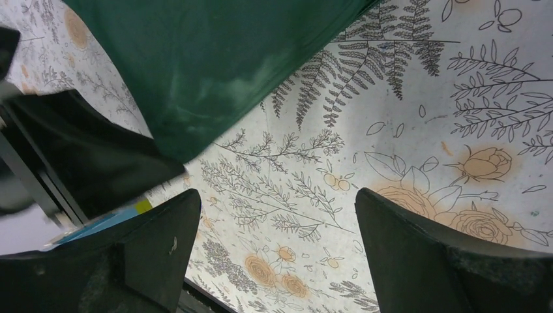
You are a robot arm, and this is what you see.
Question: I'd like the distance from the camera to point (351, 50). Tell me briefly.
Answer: About 0.150 metres from the camera.

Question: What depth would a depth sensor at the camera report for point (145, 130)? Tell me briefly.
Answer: Approximately 0.307 metres.

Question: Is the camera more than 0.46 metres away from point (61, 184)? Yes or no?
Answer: No

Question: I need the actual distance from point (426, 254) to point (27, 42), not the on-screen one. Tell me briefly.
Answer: Around 0.537 metres.

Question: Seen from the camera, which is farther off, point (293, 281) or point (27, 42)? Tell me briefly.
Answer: point (27, 42)

